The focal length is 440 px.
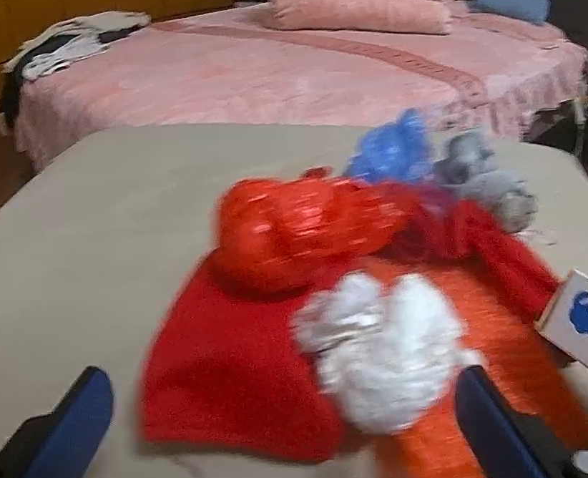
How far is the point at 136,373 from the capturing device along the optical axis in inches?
8.02

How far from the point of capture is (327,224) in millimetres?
159

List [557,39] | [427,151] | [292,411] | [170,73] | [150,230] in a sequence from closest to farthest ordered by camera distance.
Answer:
[292,411] → [427,151] → [150,230] → [170,73] → [557,39]

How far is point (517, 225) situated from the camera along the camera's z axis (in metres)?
0.230

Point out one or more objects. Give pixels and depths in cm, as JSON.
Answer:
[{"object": "red cloth", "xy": [231, 371], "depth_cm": 15.2}, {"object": "pink bed", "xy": [296, 77], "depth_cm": 81.0}, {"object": "orange knobbly mat", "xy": [533, 381], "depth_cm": 17.3}, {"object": "crumpled white plastic bag", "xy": [382, 350], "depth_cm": 14.7}, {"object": "blue plastic bag", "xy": [389, 149], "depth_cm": 23.2}, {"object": "crumpled red plastic bag", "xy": [289, 227], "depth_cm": 15.3}]

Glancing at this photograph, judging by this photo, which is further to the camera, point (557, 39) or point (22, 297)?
point (557, 39)

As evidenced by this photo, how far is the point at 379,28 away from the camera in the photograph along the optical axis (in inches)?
50.08

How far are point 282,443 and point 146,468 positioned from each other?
6.2cm

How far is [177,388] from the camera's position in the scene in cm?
15.4

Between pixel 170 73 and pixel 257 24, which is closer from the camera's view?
pixel 170 73

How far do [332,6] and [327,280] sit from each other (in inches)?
51.68

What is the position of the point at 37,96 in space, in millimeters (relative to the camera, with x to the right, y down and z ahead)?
(-753, -429, 1091)

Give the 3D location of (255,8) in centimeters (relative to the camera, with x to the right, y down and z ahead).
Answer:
(-18.6, -113.2, 194.0)

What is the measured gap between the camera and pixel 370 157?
23.1cm

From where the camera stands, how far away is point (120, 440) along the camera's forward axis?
172 mm

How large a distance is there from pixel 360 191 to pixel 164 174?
9.75 inches

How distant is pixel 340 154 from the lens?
40.7 centimetres

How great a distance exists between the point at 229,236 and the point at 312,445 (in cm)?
8.5
